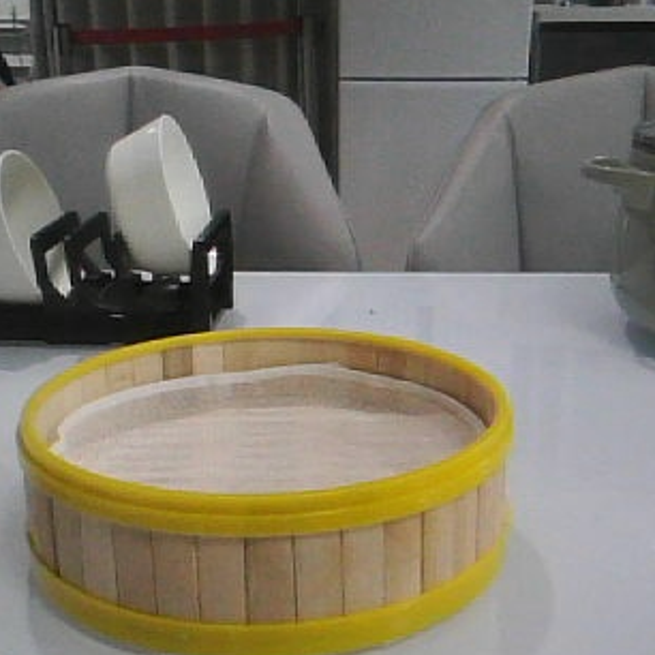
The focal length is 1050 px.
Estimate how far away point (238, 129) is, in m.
1.071
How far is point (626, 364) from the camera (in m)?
0.732
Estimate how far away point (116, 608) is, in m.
0.408
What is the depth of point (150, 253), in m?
0.743
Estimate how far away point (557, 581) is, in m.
0.465
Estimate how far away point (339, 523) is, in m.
0.386
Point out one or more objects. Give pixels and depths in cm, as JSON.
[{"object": "white steamer liner cloth", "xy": [230, 431], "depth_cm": 54.3}]
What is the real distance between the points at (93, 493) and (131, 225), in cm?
38.5
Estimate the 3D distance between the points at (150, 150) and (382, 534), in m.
0.443
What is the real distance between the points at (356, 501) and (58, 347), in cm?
43.7
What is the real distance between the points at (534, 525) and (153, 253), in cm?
36.9
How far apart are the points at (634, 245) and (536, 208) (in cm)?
37.0
